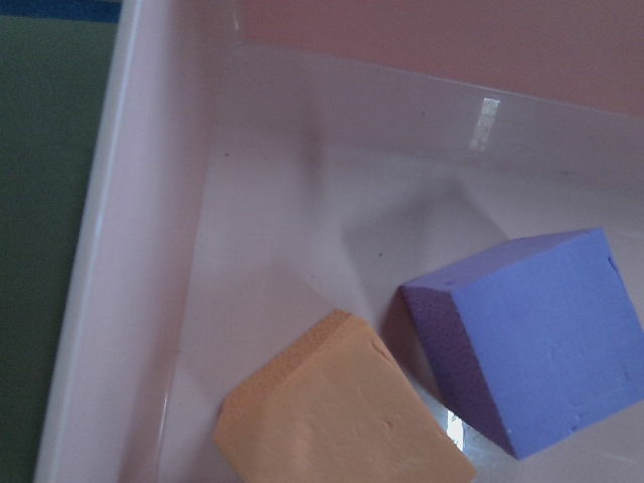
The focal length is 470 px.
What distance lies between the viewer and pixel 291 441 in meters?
0.143

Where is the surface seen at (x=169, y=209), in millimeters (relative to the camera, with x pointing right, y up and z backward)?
(-51, 11, -157)

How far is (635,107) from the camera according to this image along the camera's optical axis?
0.726ft

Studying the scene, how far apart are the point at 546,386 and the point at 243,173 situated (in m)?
0.143

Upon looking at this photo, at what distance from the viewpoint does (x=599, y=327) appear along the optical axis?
156 millimetres

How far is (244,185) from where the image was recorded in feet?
0.668

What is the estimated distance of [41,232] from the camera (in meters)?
0.195

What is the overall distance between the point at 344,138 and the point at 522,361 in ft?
0.387

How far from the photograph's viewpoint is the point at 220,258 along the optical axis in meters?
0.200

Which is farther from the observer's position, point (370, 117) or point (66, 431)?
point (370, 117)

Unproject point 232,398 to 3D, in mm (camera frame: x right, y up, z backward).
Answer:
(-34, -60, -179)

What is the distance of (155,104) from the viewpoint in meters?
0.131

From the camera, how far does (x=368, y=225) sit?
0.686 feet

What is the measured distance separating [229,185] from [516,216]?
132 mm

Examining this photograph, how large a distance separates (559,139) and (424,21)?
92 millimetres

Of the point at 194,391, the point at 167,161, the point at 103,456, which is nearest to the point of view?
the point at 103,456

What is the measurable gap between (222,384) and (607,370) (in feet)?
0.471

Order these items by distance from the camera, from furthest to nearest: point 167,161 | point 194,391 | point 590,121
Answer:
point 590,121
point 194,391
point 167,161

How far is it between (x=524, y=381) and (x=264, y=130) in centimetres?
14.3

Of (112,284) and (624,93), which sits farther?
(624,93)

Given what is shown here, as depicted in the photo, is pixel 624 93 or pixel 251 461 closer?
pixel 251 461

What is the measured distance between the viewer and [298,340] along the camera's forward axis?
7.75 inches

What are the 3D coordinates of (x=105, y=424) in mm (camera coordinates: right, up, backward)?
(-59, -49, -126)
